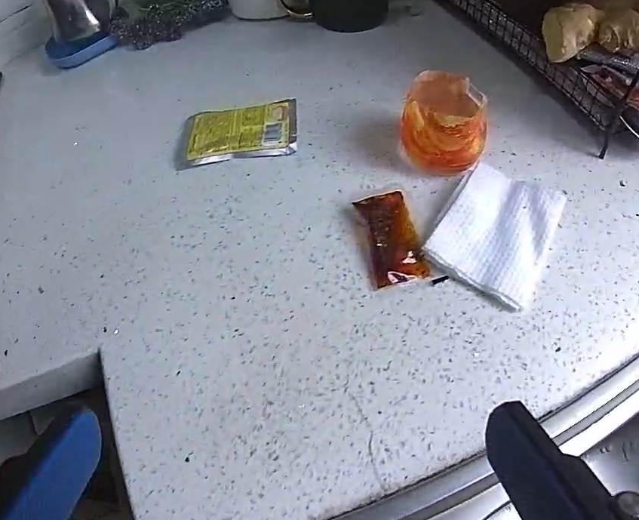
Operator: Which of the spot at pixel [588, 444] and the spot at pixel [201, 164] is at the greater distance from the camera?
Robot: the spot at pixel [201, 164]
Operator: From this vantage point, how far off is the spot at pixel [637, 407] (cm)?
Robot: 22.4 centimeters
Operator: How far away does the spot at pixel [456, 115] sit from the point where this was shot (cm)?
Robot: 29.1 centimeters
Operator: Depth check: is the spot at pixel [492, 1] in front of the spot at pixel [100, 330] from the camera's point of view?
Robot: no
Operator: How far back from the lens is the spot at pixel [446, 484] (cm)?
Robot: 21.3 centimeters
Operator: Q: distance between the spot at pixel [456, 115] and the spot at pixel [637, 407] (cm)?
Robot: 22.6 centimeters
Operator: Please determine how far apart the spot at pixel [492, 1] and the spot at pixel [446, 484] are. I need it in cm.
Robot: 42.4 centimeters
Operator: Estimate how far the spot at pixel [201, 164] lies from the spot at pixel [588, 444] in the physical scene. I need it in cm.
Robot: 34.3 centimeters
